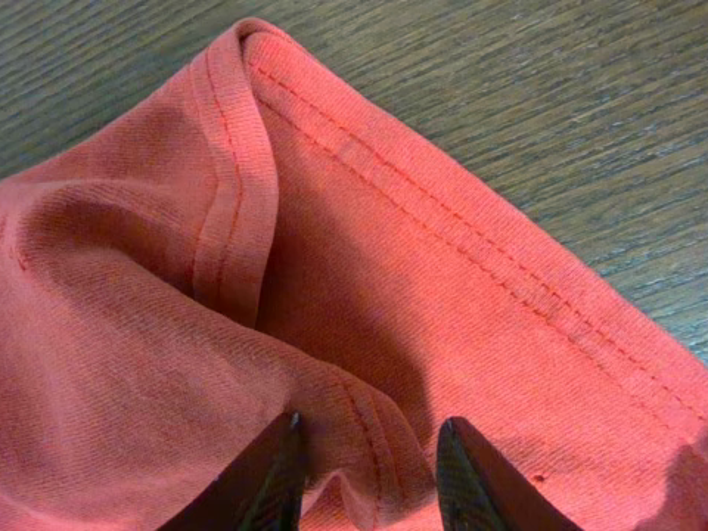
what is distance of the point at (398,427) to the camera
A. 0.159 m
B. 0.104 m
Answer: B
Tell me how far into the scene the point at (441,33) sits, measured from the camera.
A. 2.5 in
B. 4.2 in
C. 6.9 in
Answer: B
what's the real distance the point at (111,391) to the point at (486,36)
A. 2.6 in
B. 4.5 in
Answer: B
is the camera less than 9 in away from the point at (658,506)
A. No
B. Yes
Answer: B
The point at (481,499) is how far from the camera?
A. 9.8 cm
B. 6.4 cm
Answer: B
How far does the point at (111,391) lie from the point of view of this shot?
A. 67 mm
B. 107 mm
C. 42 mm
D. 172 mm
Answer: B
